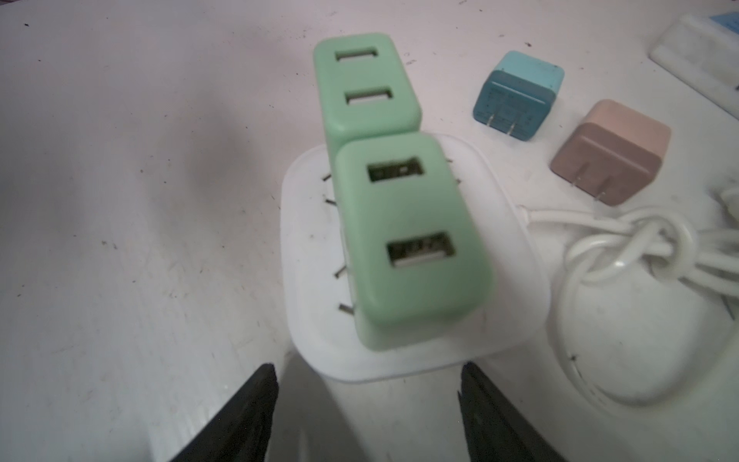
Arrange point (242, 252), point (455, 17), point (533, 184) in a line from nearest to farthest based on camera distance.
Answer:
point (242, 252) → point (533, 184) → point (455, 17)

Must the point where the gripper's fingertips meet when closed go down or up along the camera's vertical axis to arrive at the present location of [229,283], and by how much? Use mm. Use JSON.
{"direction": "up", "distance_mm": 26}

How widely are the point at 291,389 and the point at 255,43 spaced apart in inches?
9.50

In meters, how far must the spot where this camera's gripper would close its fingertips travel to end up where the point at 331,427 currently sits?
0.02

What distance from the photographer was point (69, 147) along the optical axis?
15.7 cm

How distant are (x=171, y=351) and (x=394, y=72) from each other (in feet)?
0.43

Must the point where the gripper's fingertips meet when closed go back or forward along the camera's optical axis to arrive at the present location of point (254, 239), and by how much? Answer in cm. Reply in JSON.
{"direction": "forward", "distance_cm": 3.8}

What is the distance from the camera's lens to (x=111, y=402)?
0.10 meters

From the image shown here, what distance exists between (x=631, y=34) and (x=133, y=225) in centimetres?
41.6

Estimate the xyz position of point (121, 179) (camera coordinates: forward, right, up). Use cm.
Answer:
(14.7, -14.0, 2.5)

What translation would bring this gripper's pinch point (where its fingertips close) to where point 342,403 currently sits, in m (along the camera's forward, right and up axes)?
(0.006, -0.009, -0.014)

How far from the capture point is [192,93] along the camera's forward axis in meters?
0.18

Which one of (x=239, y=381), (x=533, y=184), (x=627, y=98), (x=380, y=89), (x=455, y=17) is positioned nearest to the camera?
(x=380, y=89)

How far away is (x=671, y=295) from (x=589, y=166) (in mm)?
69

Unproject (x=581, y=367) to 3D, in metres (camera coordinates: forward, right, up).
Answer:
(0.109, 0.089, -0.055)

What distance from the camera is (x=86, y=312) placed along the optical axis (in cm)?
11.4

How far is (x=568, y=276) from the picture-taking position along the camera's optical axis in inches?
5.01

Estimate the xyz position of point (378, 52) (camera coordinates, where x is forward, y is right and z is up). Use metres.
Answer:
(0.077, 0.003, 0.049)

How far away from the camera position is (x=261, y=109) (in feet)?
0.58

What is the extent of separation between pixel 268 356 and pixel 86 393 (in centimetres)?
6.8

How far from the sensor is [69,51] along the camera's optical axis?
0.669 feet

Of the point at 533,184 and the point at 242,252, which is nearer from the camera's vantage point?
the point at 242,252

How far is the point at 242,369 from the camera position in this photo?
10.5 cm

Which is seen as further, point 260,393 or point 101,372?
point 101,372

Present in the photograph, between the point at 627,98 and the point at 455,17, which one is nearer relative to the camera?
the point at 627,98

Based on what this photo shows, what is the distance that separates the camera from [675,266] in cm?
12.3

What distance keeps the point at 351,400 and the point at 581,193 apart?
0.532 feet
